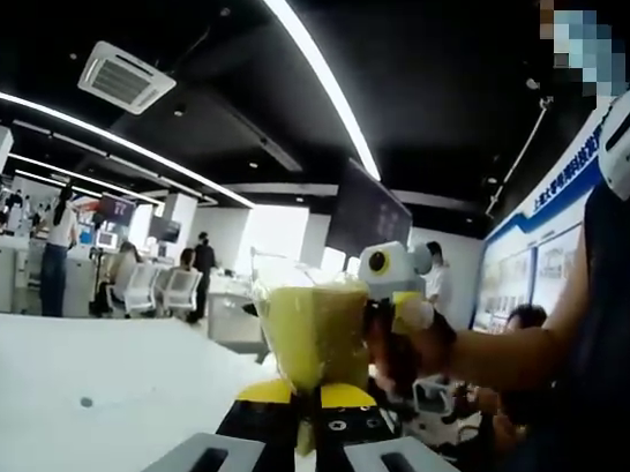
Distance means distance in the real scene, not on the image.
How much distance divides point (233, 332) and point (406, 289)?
1.287 m

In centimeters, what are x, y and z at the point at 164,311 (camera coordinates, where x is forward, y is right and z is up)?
(224.8, -167.5, -79.9)

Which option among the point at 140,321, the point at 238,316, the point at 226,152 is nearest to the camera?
the point at 140,321

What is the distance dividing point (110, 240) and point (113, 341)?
2551 mm

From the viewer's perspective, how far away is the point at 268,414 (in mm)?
69

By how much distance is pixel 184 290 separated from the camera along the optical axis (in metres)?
2.415

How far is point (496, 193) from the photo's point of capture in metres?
2.199

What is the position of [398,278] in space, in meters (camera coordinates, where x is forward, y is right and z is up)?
(0.261, 0.095, -0.047)

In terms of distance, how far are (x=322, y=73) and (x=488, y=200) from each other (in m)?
2.433

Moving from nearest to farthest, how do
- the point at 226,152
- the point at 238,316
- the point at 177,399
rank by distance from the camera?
the point at 177,399 < the point at 238,316 < the point at 226,152

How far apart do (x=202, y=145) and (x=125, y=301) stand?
2374 millimetres

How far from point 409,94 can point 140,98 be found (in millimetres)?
2440

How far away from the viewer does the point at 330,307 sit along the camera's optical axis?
0.361ft

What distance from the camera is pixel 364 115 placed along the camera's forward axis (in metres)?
2.065

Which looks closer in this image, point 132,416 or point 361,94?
point 132,416

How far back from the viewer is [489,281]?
2.381 metres

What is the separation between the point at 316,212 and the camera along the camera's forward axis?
4.367 m

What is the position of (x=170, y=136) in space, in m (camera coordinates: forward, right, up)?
(2.854, -2.041, 1.483)

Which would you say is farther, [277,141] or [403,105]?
[277,141]

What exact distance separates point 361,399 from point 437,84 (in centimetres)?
206.0

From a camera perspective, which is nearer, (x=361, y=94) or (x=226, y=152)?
(x=361, y=94)

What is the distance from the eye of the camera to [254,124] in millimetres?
2500

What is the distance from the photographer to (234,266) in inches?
174.74
